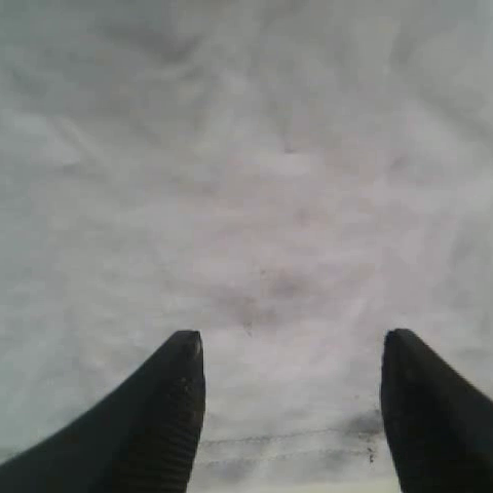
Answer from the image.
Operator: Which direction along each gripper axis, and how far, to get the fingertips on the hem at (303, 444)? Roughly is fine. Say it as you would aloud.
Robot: Right: zero centimetres / down: six centimetres / forward: four centimetres
